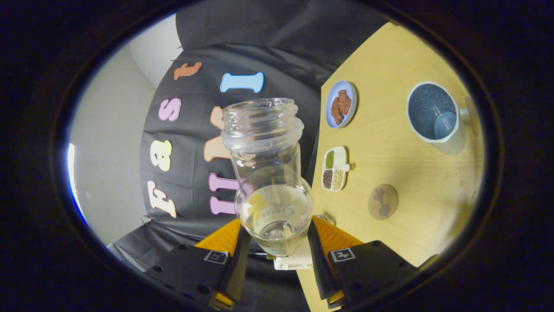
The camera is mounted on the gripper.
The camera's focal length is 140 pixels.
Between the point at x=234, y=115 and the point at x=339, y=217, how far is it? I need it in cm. ~40.4 cm
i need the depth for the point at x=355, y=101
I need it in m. ~0.337 m
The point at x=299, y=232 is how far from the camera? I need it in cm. ~9.8 cm
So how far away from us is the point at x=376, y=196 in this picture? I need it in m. ~0.244 m
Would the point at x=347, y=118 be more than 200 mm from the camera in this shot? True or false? True
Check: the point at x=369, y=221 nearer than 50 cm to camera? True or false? True
